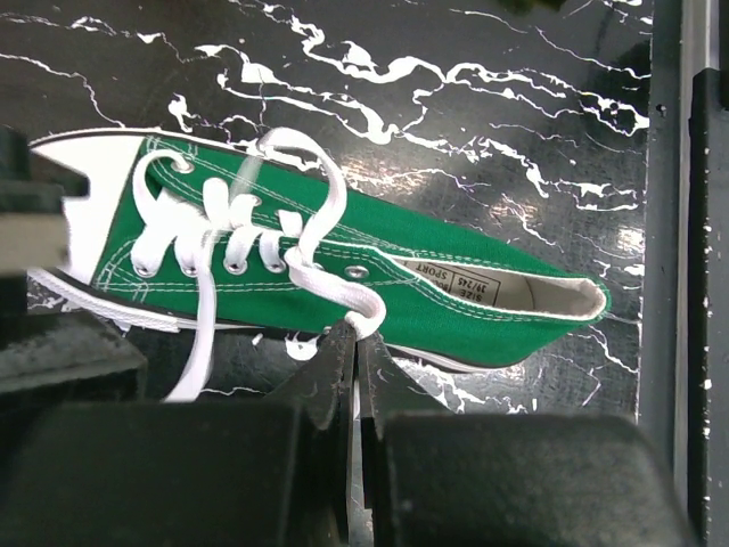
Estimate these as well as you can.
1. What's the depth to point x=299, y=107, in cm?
25.3 cm.
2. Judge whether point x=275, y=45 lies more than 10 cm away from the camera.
Yep.
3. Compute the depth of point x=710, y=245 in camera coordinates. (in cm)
28.4 cm.
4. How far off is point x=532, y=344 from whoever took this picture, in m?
0.194 m.
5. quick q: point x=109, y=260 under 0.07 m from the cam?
Nope.
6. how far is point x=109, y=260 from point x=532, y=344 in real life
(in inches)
7.1 in.
